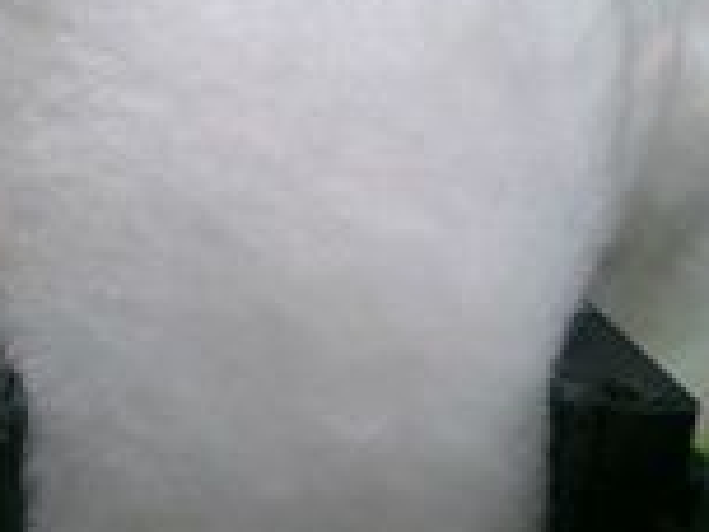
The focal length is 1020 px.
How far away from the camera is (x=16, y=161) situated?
0.089 m

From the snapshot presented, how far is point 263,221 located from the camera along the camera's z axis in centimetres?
7.8

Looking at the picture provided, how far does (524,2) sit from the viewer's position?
0.102 meters

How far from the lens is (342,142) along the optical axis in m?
0.080

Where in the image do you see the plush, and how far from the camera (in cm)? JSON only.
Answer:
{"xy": [324, 212], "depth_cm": 7.9}

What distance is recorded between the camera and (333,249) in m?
0.079

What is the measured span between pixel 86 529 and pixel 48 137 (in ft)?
0.120

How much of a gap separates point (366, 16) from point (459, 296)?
0.028 metres

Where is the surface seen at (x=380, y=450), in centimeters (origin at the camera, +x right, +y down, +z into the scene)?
(0.2, 1.5, 8.1)

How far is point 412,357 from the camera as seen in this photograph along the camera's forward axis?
0.081 m

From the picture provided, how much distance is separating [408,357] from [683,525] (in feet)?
0.078

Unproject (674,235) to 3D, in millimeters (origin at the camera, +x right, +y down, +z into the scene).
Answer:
(31, -3, 109)

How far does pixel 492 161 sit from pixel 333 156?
14 mm

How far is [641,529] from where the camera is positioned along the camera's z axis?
0.083m

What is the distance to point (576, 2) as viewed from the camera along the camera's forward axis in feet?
0.332
